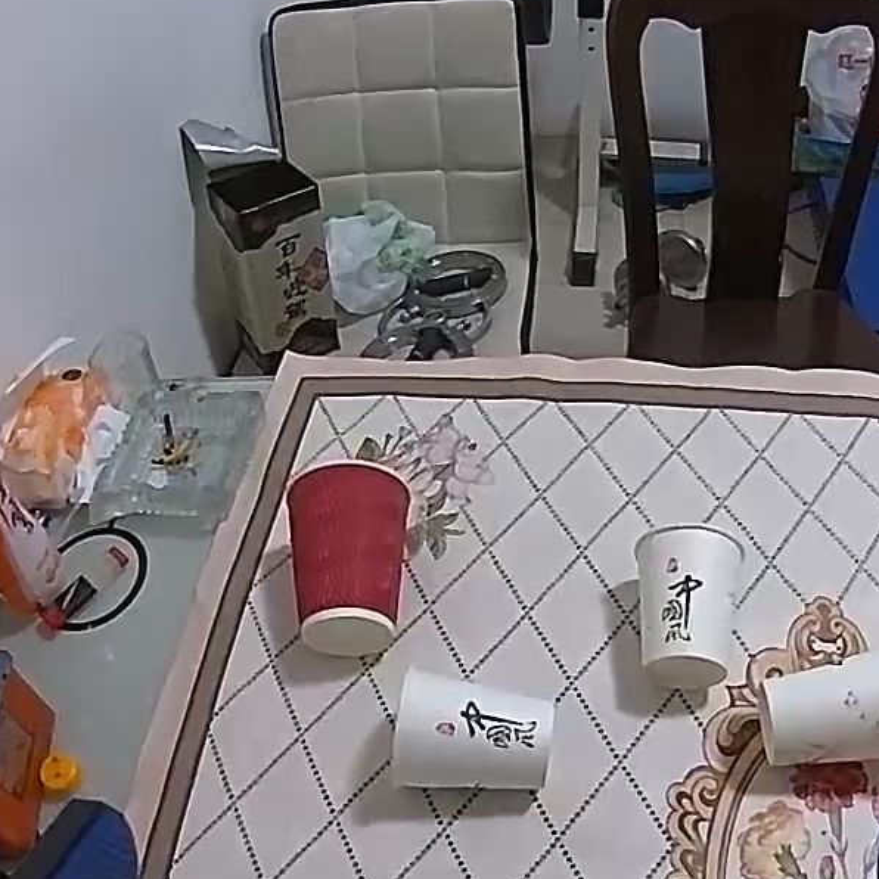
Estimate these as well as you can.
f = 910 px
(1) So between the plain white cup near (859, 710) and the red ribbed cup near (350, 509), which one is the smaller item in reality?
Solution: The plain white cup.
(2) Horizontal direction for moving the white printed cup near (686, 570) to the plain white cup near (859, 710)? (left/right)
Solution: Right.
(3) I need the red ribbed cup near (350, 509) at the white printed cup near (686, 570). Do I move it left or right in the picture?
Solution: Right.
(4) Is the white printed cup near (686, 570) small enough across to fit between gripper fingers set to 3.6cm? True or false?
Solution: False.
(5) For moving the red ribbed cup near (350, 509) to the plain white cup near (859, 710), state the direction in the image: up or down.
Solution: Down.
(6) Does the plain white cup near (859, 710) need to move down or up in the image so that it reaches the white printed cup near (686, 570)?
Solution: Up.
